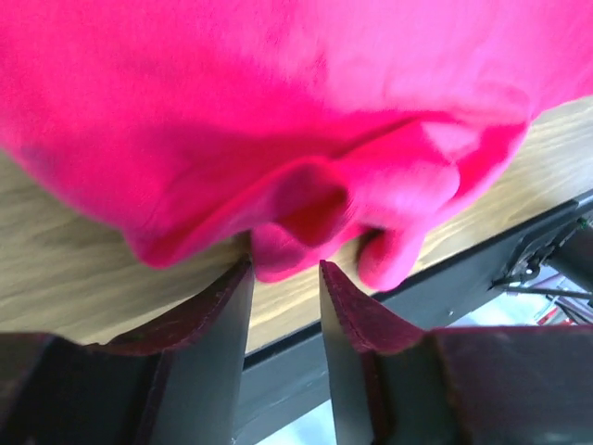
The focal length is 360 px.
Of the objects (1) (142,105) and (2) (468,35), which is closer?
(1) (142,105)

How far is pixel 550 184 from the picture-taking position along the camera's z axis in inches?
12.03

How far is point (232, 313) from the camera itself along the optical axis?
3.55 inches

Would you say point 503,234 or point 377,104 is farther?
point 503,234

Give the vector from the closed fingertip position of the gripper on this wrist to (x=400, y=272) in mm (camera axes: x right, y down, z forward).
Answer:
(59, 7, 41)

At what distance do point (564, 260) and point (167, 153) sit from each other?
17.89 inches

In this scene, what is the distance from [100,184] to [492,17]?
0.14 meters

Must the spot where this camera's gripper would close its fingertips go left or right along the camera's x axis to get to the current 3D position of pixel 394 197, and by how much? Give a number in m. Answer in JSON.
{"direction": "right", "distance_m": 0.037}

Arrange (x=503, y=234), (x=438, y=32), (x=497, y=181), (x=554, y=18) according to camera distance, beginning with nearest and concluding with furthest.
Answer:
(x=438, y=32)
(x=554, y=18)
(x=497, y=181)
(x=503, y=234)

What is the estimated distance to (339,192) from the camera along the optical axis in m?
0.11

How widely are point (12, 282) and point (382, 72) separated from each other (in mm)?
126

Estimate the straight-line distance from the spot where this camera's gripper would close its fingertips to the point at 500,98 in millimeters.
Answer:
117

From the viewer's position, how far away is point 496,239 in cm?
32.2

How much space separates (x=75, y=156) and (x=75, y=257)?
0.04 meters

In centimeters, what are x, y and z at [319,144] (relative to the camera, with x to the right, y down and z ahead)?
(0.7, -2.7, 11.9)

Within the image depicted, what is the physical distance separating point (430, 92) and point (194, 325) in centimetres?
11.6

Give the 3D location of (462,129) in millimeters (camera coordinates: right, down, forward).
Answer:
(67, -41, 148)

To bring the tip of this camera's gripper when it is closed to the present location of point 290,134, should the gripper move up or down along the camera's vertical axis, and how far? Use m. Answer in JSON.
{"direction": "up", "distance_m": 0.045}

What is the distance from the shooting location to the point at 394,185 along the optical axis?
0.12 meters

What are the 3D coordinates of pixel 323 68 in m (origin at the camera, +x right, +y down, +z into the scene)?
(0.007, -0.045, 0.103)

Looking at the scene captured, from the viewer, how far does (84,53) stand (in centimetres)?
7.2

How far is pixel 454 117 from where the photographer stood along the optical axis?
5.75 inches

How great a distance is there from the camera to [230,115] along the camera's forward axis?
0.10 meters

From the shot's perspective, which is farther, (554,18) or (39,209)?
(554,18)

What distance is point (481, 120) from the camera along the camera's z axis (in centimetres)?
15.4

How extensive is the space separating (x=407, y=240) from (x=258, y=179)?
0.270ft

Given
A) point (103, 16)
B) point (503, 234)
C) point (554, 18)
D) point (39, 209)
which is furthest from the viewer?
point (503, 234)
